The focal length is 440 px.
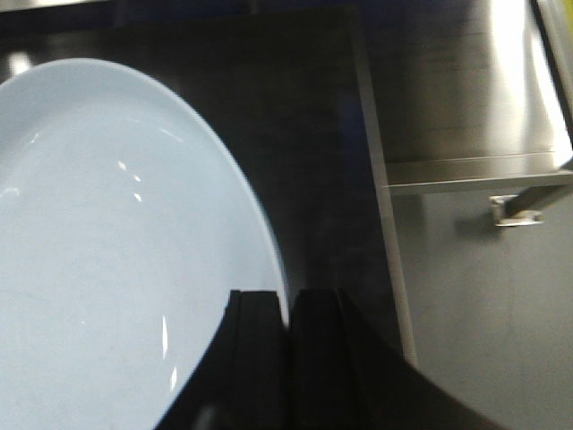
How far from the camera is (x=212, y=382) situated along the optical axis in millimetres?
77

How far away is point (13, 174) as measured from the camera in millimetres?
185

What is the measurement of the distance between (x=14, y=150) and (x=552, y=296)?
3.633ft

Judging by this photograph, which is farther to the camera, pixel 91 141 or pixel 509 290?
pixel 509 290

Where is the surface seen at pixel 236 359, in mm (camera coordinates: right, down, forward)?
(-9, 30, 83)

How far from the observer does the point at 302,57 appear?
31.5cm

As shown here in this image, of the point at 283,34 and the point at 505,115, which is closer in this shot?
the point at 283,34

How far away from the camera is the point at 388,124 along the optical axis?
757 mm

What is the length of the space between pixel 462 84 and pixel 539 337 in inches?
23.46

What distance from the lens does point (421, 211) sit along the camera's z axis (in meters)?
1.10

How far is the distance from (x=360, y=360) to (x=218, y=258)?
0.08m

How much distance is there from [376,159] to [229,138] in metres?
0.10

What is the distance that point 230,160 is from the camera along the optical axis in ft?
0.47

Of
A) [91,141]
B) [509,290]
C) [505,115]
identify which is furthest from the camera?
[509,290]

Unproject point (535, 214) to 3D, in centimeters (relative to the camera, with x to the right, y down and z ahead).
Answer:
(52.8, 3.2, 95.9)

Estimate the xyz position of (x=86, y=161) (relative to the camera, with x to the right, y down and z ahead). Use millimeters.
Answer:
(-79, -15, 177)

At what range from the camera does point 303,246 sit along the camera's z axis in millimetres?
277

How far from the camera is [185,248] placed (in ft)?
0.53

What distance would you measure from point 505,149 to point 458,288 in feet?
1.41

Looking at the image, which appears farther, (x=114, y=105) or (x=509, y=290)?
(x=509, y=290)

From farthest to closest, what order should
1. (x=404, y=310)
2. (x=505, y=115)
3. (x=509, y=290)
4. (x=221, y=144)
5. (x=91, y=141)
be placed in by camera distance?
(x=509, y=290) > (x=505, y=115) > (x=404, y=310) > (x=91, y=141) > (x=221, y=144)

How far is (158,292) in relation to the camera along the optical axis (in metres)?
0.17

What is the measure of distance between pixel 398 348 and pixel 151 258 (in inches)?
6.12
